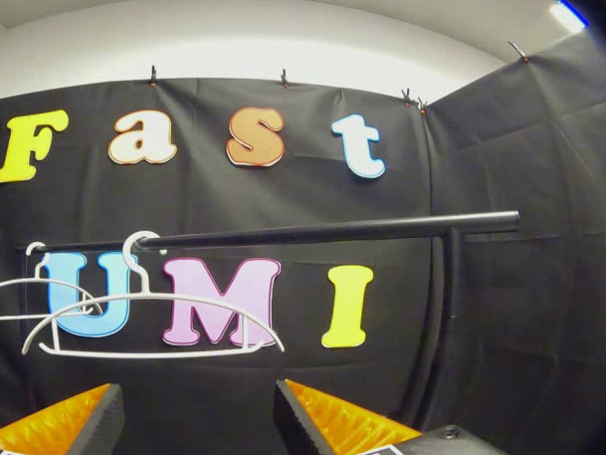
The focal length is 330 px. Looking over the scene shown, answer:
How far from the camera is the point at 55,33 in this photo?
104.6cm

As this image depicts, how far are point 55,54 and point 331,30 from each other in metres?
1.522

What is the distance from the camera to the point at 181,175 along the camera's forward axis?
3.163ft

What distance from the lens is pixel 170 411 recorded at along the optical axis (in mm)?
766

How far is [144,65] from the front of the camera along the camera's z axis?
1138mm

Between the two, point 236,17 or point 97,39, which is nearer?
point 97,39

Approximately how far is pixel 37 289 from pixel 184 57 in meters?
1.273

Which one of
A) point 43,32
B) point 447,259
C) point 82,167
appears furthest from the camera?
point 43,32

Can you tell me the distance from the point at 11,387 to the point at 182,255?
2.737ft

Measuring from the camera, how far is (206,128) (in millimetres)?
1036

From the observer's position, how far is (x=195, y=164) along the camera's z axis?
98.3 centimetres

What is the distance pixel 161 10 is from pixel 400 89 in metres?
1.389

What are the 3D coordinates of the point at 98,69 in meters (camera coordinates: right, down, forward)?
(-0.848, -0.861, 1.066)

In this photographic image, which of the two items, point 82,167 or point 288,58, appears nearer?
point 82,167

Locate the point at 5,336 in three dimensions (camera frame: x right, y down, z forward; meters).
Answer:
(-0.917, 0.407, 0.626)

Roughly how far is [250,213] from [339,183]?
355 millimetres

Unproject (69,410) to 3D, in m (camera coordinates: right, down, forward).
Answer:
(-0.090, 0.090, 0.085)

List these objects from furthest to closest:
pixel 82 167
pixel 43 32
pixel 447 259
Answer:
pixel 43 32, pixel 82 167, pixel 447 259

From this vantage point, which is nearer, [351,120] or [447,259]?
[447,259]

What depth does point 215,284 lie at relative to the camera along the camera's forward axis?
35.56 inches

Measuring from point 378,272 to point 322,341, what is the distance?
32.4 cm

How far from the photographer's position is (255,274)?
0.948 meters

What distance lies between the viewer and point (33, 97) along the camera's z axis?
0.806m
